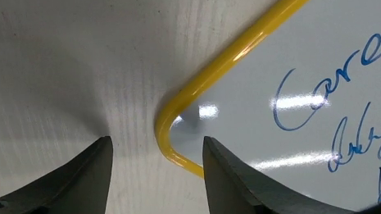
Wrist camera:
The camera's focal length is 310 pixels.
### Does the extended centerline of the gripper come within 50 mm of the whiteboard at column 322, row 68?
Nope.

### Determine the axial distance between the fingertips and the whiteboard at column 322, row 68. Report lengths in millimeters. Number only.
29

